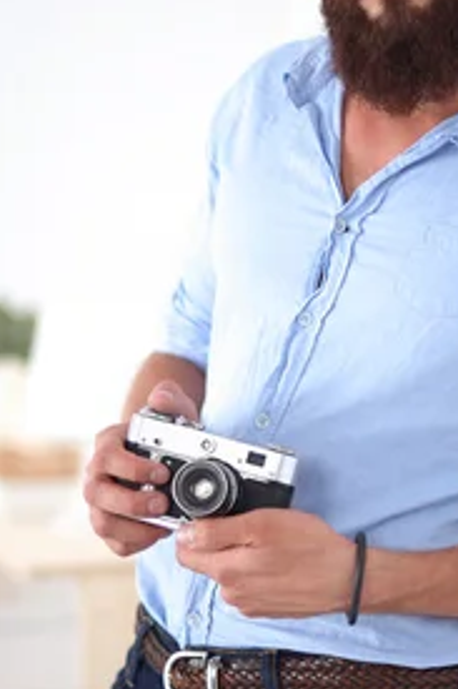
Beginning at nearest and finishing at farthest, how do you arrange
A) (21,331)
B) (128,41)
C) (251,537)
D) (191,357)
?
(251,537) < (191,357) < (21,331) < (128,41)

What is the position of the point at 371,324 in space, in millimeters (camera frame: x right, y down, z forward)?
(106, -15, 1582)

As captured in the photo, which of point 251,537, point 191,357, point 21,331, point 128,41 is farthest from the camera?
point 128,41

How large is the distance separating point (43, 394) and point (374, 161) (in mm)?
1383

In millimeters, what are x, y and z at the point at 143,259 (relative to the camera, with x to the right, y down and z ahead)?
(-108, -108, 2710)

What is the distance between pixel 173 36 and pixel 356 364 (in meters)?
3.34

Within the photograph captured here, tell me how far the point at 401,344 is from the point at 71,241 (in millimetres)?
3355

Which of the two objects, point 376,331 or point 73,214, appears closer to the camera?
point 376,331

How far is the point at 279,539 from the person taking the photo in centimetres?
146

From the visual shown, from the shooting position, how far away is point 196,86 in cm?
484

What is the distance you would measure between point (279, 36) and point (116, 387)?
116 centimetres

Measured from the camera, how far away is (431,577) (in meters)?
1.48

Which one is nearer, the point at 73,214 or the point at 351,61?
the point at 351,61

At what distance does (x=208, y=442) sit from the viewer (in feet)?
5.06

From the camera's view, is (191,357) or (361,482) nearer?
(361,482)

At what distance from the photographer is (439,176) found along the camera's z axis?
1.59 m

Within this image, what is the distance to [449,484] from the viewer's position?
156 centimetres

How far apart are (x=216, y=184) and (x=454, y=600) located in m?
0.53

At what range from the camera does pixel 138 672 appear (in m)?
1.69

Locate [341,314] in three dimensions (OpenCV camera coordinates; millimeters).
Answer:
(84, -22, 1597)

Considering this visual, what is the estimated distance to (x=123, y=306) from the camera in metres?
2.76

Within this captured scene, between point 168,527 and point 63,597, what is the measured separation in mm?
1750

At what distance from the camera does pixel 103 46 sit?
4858 mm
